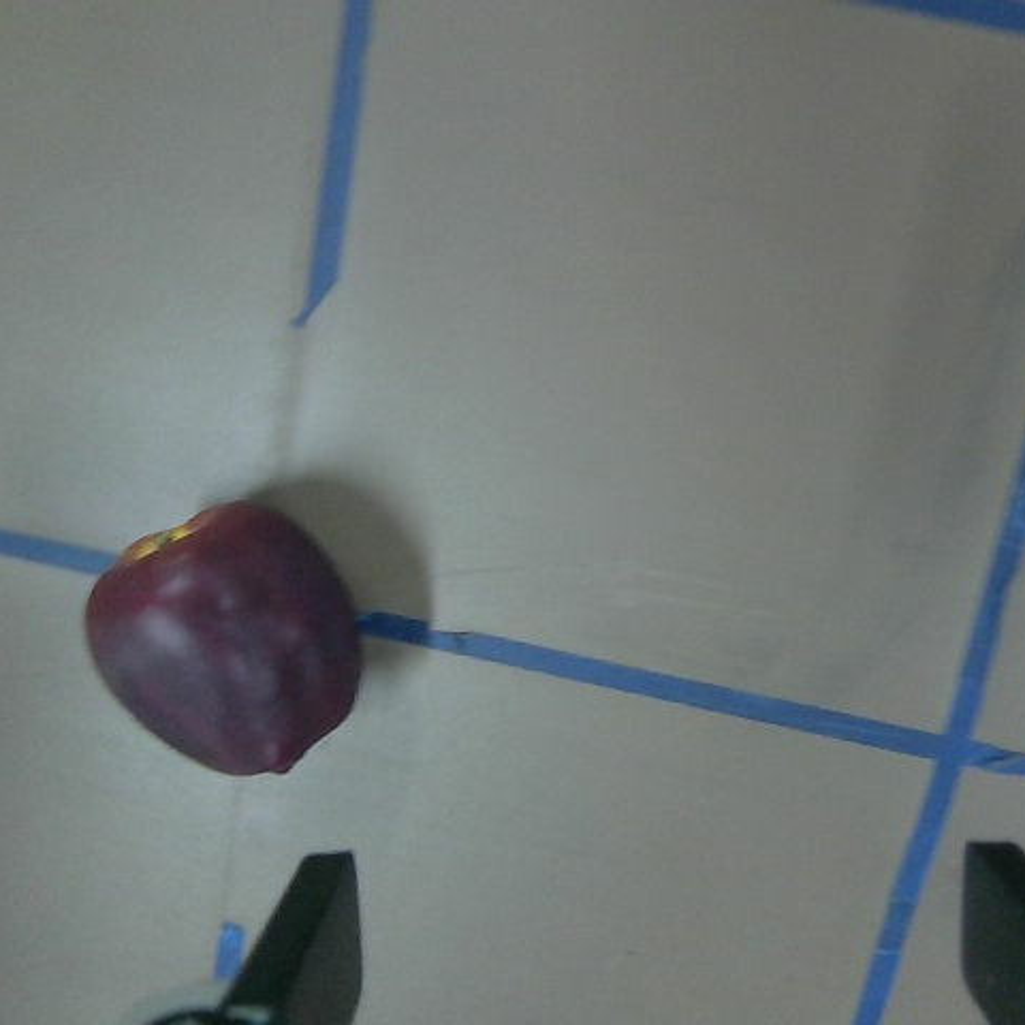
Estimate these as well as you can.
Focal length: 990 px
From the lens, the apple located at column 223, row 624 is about 0.296m away.
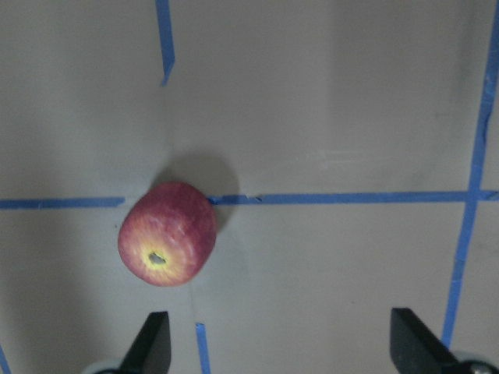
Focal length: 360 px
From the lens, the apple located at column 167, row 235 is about 0.264m away.
